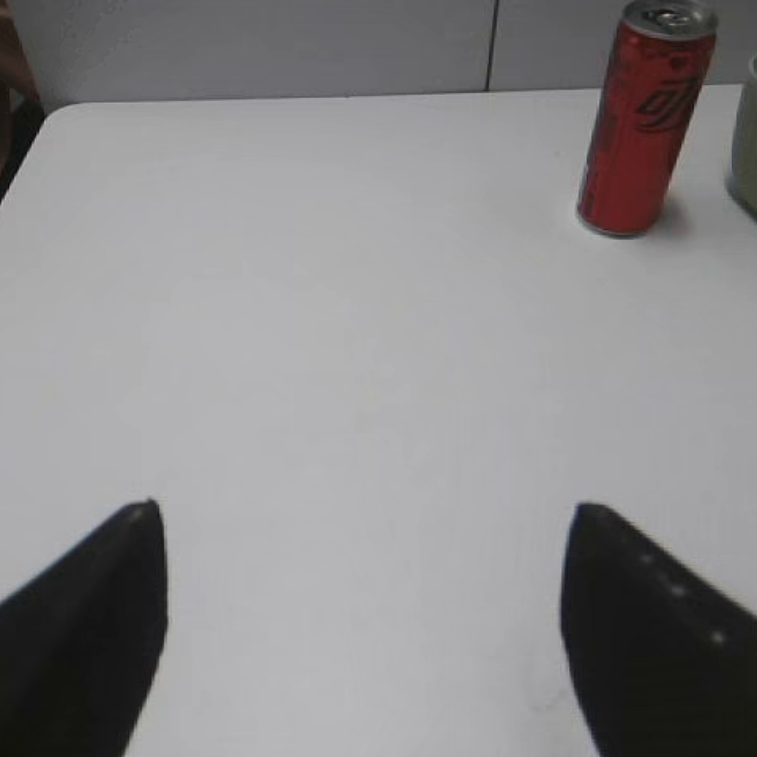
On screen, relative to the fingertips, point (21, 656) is lower.
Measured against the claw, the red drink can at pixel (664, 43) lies right.
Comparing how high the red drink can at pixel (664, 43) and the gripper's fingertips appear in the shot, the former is higher.
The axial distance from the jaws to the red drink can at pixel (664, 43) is 37 centimeters.
